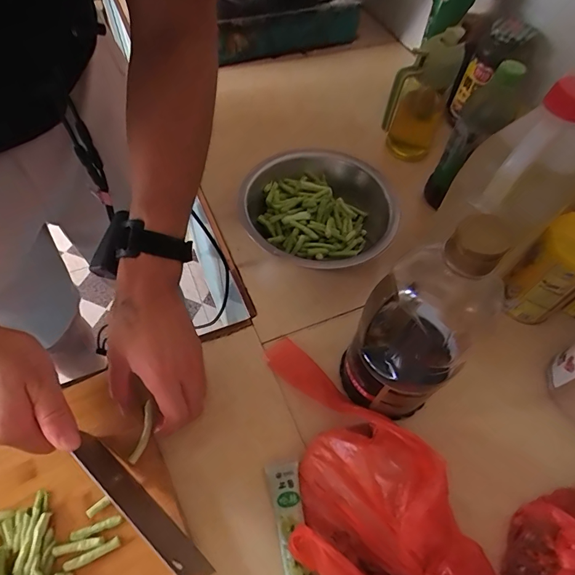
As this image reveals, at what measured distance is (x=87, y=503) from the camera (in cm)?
36.8

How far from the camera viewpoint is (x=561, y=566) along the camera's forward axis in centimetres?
32.7

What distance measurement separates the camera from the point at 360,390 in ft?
1.335

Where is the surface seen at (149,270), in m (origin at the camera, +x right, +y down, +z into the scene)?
(-0.129, -0.016, 0.367)

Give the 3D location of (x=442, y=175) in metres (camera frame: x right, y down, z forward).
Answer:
(0.229, -0.166, 0.580)

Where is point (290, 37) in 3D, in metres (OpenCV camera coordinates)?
(0.006, -0.529, 0.834)

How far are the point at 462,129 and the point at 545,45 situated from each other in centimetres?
23.6

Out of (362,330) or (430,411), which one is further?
(430,411)

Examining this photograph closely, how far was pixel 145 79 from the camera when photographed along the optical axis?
1.196ft

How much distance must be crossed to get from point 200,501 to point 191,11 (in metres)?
0.454

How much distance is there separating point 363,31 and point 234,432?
0.997 metres

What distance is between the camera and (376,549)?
343 mm

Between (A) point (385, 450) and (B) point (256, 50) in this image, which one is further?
(B) point (256, 50)

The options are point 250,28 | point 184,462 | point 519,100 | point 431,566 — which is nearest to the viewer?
point 431,566

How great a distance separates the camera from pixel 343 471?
0.371m

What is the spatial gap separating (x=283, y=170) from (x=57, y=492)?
46.6cm

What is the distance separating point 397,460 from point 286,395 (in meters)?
0.136

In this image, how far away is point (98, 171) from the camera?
1.569ft

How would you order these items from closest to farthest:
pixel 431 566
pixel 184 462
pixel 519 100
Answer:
pixel 431 566, pixel 184 462, pixel 519 100

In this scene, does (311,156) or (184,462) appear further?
(311,156)

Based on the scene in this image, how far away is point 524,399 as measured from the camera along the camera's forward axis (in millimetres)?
459

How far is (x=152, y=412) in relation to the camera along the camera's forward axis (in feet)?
1.333

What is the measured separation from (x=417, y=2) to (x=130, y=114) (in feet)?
2.458
